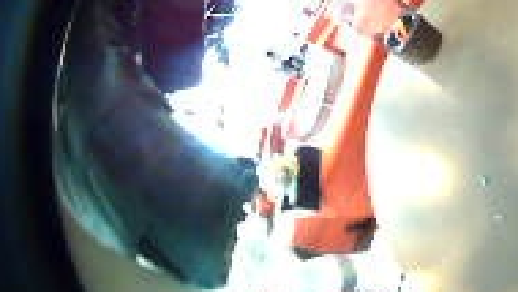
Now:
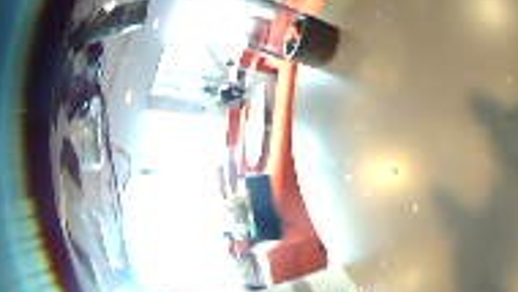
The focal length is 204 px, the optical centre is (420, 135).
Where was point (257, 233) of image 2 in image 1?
[296, 201]
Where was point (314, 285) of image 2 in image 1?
[358, 266]
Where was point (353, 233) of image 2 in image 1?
[419, 227]
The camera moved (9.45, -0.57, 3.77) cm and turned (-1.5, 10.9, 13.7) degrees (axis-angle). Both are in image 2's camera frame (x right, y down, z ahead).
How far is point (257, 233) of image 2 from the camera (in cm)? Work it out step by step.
In image 1: (296, 201)
Lens distortion: too large to triangulate
Estimated depth ≈ 75.8 cm
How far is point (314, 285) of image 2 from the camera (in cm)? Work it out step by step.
In image 1: (358, 266)
Lens distortion: too large to triangulate
Estimated depth ≈ 37.4 cm
